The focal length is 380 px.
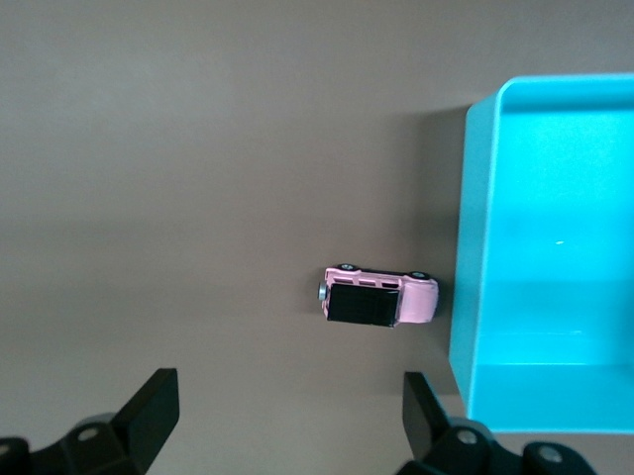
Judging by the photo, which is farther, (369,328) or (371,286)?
(369,328)

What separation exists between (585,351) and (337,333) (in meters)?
0.298

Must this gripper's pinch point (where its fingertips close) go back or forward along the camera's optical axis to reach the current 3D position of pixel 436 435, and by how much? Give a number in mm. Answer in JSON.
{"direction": "back", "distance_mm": 52}

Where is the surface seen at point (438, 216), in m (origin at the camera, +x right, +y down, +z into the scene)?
(0.130, -0.025, 0.419)

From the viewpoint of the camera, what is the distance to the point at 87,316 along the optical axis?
46.5 cm

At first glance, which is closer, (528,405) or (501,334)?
(528,405)

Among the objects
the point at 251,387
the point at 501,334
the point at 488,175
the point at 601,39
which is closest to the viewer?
the point at 488,175

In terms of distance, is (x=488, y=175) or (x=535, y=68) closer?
(x=488, y=175)

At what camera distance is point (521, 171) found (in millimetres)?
402

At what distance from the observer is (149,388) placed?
13.2cm

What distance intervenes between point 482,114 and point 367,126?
0.371ft

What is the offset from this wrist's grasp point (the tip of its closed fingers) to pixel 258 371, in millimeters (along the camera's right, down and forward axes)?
(-66, 106, 313)

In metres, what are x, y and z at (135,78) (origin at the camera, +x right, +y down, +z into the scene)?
(-0.190, -0.166, 0.393)

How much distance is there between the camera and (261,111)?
0.397 m

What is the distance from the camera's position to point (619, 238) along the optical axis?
0.416 meters

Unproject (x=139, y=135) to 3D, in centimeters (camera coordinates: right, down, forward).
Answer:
(-19.3, -11.1, 40.7)

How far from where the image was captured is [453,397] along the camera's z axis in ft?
1.563

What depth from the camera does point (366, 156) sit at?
40.5 cm

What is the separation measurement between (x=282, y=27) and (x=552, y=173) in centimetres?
31.6

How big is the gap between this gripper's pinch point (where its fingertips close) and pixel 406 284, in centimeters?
27.1

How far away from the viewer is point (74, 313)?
0.465m

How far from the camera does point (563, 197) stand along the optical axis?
0.408m

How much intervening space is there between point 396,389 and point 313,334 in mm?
127

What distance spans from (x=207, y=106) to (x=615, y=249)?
1.539 feet

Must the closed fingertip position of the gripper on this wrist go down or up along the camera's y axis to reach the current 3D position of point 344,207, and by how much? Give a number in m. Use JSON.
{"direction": "up", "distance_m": 0.094}

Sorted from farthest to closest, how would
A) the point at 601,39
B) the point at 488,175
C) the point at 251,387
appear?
the point at 251,387
the point at 601,39
the point at 488,175

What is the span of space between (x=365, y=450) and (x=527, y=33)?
1.700 feet
